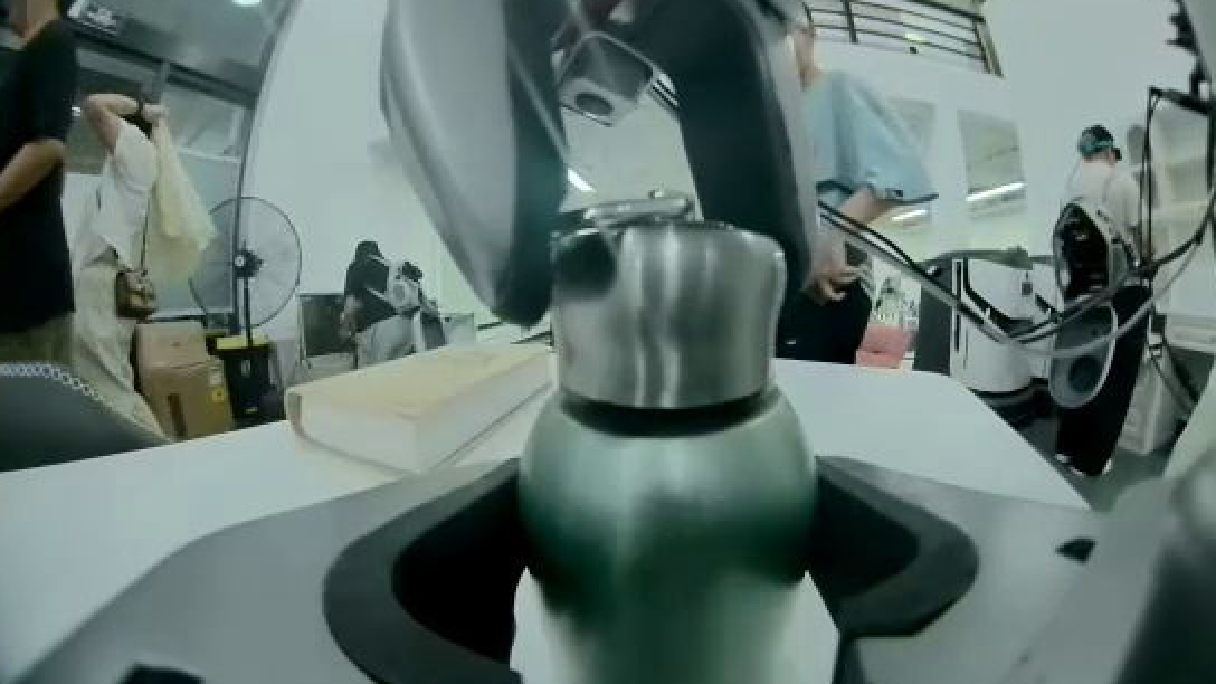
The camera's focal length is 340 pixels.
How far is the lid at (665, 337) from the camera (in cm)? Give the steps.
Actual size ≈ 3.9 cm
Edge pixels: (662, 409), (672, 214)
Apparent size = √((672 - 662)² + (409 - 214)²) = 195 px
Depth = focal length · actual size / apparent size = 340 · 3.9 / 195 = 6.8 cm
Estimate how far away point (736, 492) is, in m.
0.066
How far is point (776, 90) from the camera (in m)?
0.076
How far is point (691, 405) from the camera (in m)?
0.068
